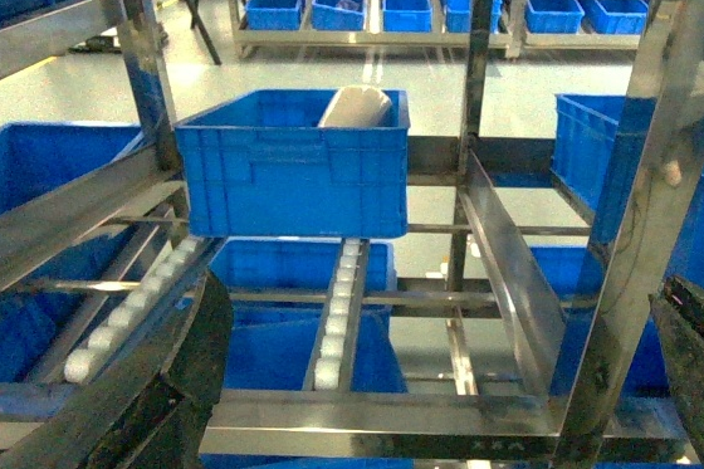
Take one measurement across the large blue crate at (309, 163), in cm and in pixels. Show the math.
Actual size ≈ 30.6 cm
Edge pixels: (185, 162), (406, 164)
Size in the image = √((406 − 185)² + (164 − 162)²) = 221 px
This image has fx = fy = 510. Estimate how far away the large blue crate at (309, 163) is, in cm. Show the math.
Depth = focal length × actual size ÷ size in the image = 510 × 30.6 ÷ 221 = 70.6 cm
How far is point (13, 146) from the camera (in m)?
1.179
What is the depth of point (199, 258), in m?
0.729
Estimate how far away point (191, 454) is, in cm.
8.7
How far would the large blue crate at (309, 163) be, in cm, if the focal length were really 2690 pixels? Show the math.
Depth = focal length × actual size ÷ size in the image = 2690 × 30.6 ÷ 221 = 372.5 cm
